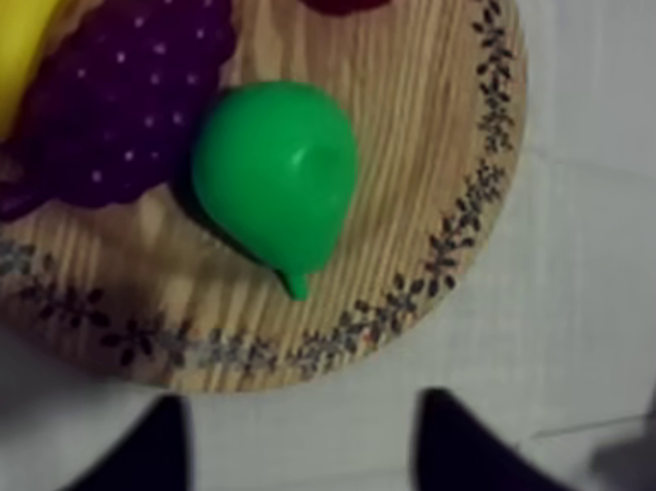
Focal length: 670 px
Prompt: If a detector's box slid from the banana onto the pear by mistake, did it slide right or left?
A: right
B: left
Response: A: right

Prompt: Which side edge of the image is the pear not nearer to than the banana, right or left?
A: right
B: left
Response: B: left

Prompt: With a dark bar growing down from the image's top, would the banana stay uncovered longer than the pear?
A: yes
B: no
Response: B: no

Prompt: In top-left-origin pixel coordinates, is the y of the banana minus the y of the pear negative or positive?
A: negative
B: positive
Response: A: negative

